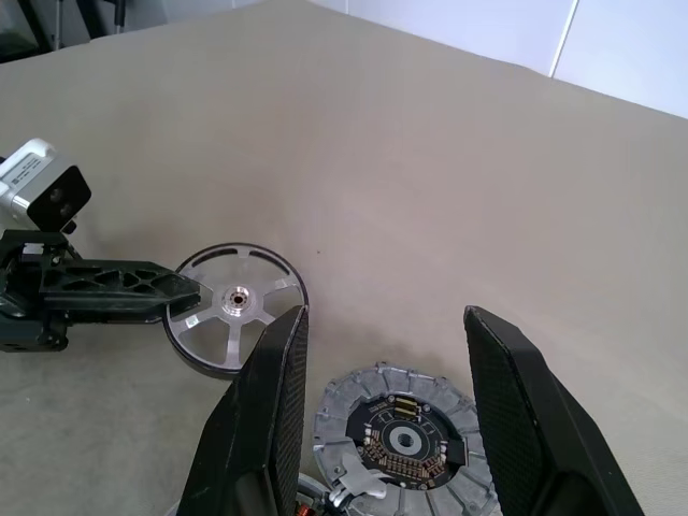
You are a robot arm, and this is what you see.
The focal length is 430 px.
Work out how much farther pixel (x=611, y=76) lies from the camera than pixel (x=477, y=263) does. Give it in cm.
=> 19.0 centimeters.
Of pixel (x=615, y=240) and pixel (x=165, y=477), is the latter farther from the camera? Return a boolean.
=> False
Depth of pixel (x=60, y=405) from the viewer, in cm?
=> 21.4 centimeters.
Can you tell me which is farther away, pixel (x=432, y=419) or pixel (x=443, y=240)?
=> Pixel (x=443, y=240).
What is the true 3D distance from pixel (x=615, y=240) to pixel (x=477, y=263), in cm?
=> 10.9 centimeters.
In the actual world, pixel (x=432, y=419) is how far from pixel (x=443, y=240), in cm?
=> 14.4 centimeters.
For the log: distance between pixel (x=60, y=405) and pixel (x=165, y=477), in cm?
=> 7.2 centimeters.
